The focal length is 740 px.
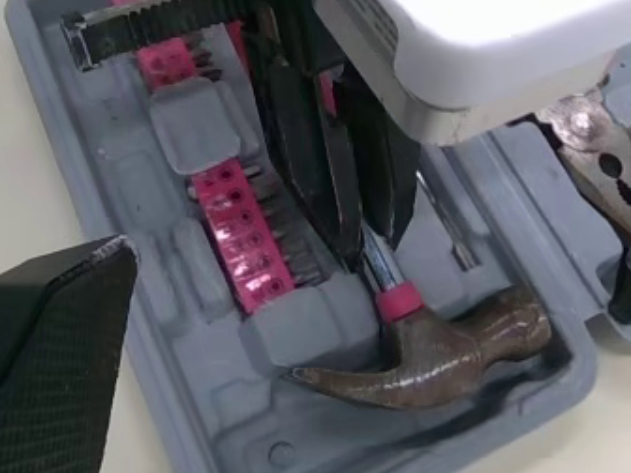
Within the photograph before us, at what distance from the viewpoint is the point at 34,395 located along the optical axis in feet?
0.226

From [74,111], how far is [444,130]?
0.171 metres

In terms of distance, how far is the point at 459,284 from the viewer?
215 mm

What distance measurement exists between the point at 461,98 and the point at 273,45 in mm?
79

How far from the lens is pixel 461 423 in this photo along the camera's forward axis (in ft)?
0.657

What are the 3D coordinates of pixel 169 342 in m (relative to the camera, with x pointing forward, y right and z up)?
(0.208, -0.041, -0.029)

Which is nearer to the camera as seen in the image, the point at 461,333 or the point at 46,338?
the point at 46,338

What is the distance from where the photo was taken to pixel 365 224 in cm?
21.8

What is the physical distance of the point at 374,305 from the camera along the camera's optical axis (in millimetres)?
210

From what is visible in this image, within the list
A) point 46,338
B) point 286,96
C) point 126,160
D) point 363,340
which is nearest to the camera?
point 46,338

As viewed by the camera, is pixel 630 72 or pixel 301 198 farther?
pixel 630 72

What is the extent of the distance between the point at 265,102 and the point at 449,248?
0.243ft

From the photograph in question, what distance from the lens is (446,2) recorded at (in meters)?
0.091

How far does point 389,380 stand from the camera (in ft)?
0.652

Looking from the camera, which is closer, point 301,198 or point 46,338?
point 46,338

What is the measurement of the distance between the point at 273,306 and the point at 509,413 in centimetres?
7.0

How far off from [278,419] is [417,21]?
143 millimetres

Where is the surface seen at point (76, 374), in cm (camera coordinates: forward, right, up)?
(8.1, -2.6, -1.5)

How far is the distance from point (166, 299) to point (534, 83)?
0.135 metres

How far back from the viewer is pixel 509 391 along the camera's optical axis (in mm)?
201

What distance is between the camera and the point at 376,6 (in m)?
0.096

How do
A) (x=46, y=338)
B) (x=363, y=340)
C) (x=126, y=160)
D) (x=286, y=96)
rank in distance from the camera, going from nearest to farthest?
(x=46, y=338)
(x=286, y=96)
(x=363, y=340)
(x=126, y=160)

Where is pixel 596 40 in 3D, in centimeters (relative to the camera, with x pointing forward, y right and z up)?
(9.8, 3.8, 2.7)
